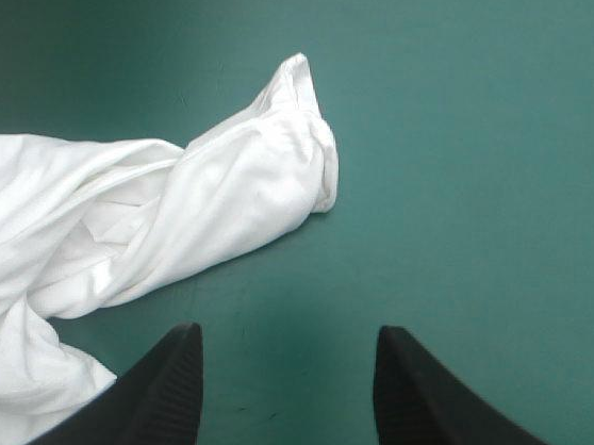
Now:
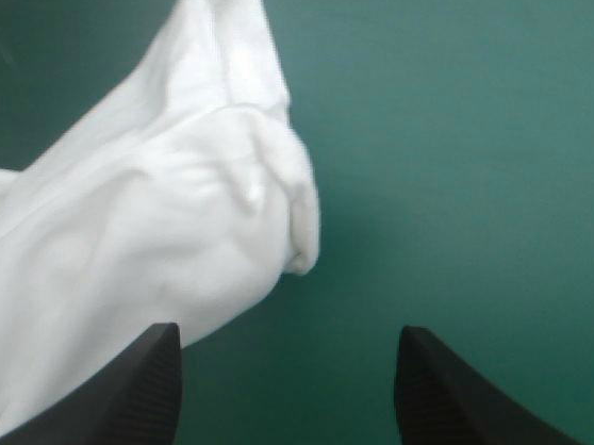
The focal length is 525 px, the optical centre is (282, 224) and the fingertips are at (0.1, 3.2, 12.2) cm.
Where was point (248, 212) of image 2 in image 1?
[304, 160]
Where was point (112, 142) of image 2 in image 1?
[244, 121]
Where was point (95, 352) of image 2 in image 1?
[217, 229]
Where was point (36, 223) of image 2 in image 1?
[203, 154]
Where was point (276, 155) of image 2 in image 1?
[319, 133]
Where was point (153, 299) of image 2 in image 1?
[252, 201]
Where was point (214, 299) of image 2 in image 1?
[281, 206]
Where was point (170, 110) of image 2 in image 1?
[272, 109]
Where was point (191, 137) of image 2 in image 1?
[280, 120]
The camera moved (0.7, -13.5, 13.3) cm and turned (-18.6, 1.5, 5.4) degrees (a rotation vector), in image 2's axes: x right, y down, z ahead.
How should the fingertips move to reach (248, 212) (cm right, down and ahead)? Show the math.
Same point in image 1: (304, 160)
Lens distortion: small
With the camera's turn undone = (304, 160) rotated by (18.6, -1.5, -5.4) degrees = (276, -28)
Shift in y = -28 - 212 = -240 px
Pixels from centre = -28 - 224 = -252 px
Depth = (focal length × move down - pixels from centre × move ahead) / shift = (525 × (-13.5) - (-252) × 13.3) / (-240) = (-7087.5 - (-3351.6)) / (-240) = -3735.9 / (-240) = 15.6 cm
Right of the camera = (x - centre x) × depth / focal length = (248 - 282) × 15.6 / 525 = -1.0 cm
Down from the camera = (y - centre y) × depth / focal length = (212 - 224) × 15.6 / 525 = -0.4 cm
From the fingertips = (right, down, depth) - fingertips = (-1.0, -0.4, 15.6) - (0.1, 3.2, 12.2) = (-1.1, -3.6, 3.4) cm
Is that point where the fingertips would close? no
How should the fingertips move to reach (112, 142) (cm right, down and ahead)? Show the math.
Same point in image 1: (244, 121)
Lens distortion: small
With the camera's turn undone = (244, 121) rotated by (18.6, -1.5, -5.4) degrees = (205, -70)
Shift in y = -70 - 142 = -212 px
Pixels from centre = -70 - 224 = -294 px
Depth = (focal length × move down - pixels from centre × move ahead) / shift = (525 × (-13.5) - (-294) × 13.3) / (-212) = (-7087.5 - (-3910.2)) / (-212) = -3177.3 / (-212) = 15.0 cm
Right of the camera = (x - centre x) × depth / focal length = (112 - 282) × 15.0 / 525 = -4.9 cm
Down from the camera = (y - centre y) × depth / focal length = (142 - 224) × 15.0 / 525 = -2.3 cm
From the fingertips = (right, down, depth) - fingertips = (-4.9, -2.3, 15.0) - (0.1, 3.2, 12.2) = (-5.0, -5.5, 2.8) cm
Is that point where the fingertips would close? no
